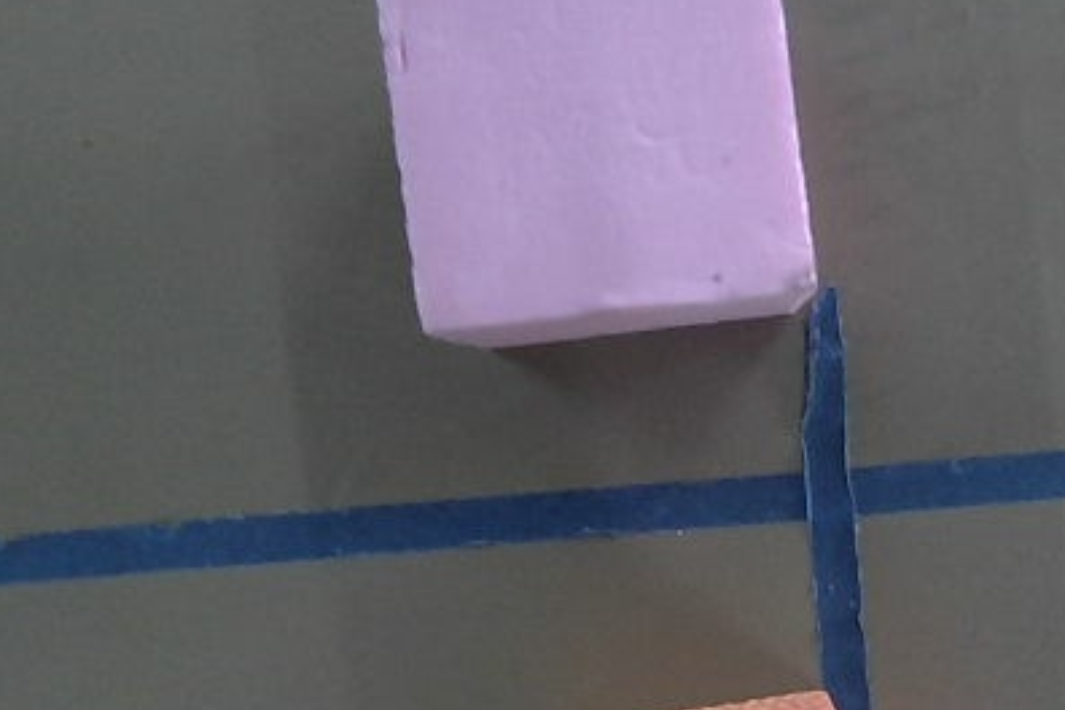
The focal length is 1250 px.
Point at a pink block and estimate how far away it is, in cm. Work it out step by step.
Position in the image: (590, 71)
Opposite edges: (398, 152), (790, 102)
Apparent size = sqrt((790 - 398)^2 + (152 - 102)^2) = 395 px
Physical size: about 6.2 cm
Distance = focal length * physical size / apparent size = 1250 * 6.2 / 395 = 19.6 cm
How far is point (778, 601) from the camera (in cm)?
25.4
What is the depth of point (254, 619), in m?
0.252
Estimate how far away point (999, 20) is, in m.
0.257
